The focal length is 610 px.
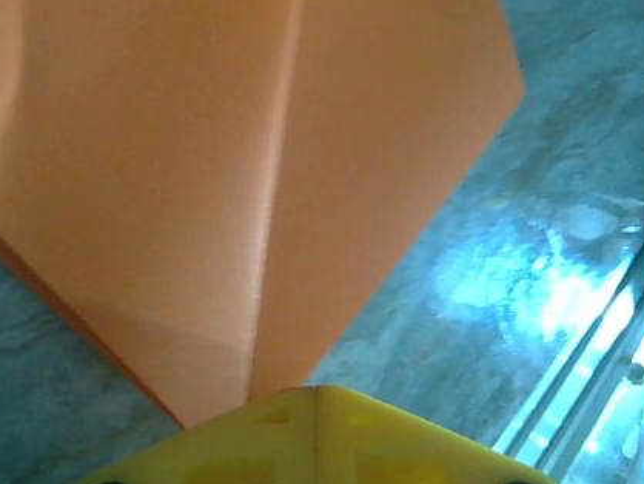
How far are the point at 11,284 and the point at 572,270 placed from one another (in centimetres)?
17.2

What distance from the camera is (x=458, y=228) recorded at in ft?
0.452

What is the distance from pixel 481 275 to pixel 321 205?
0.213ft

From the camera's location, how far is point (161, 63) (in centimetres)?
7.4

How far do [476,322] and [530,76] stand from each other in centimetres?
6.3

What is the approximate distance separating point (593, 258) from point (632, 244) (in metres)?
0.039

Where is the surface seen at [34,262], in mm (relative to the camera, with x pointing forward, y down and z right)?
(70, 2, -34)

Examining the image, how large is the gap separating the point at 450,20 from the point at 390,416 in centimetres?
7.5

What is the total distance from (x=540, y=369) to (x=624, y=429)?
0.423 feet

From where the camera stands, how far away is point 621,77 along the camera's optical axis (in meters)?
0.184

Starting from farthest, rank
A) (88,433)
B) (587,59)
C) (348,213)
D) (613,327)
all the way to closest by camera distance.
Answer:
(613,327) > (587,59) > (348,213) > (88,433)

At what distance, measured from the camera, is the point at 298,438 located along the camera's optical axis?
7.6cm

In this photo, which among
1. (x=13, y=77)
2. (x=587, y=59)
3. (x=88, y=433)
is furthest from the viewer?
(x=587, y=59)

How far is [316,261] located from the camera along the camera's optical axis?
106 millimetres

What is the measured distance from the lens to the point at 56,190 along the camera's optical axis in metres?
0.069

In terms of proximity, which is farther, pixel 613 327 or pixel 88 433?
pixel 613 327

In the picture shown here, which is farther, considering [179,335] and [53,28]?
[179,335]

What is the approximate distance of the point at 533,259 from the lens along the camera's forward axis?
172 millimetres

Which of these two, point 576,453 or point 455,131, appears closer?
point 455,131

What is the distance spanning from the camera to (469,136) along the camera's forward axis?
0.130m

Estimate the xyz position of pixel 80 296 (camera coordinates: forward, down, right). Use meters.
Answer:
(0.075, 0.007, -0.030)

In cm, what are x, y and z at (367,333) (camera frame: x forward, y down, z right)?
(12.3, 1.8, 0.9)

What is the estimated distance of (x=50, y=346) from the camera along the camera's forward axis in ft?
0.245
